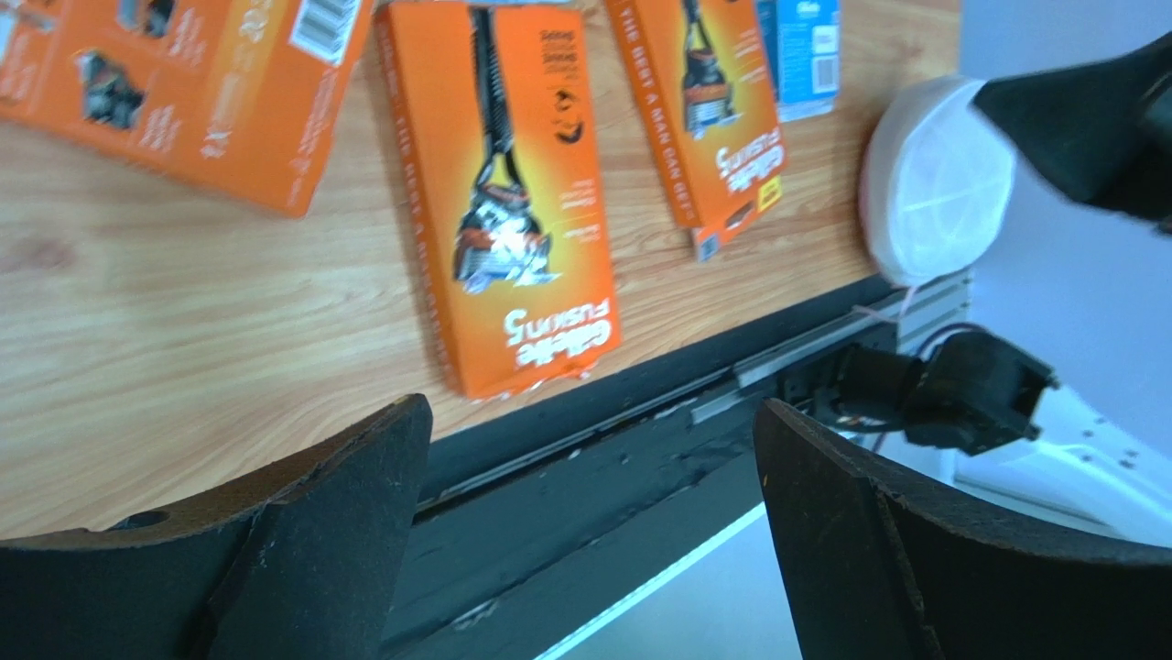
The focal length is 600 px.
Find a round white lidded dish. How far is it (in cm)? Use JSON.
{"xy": [937, 179], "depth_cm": 46.6}
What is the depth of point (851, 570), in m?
0.093
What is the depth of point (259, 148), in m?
0.212
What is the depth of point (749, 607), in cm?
50.3
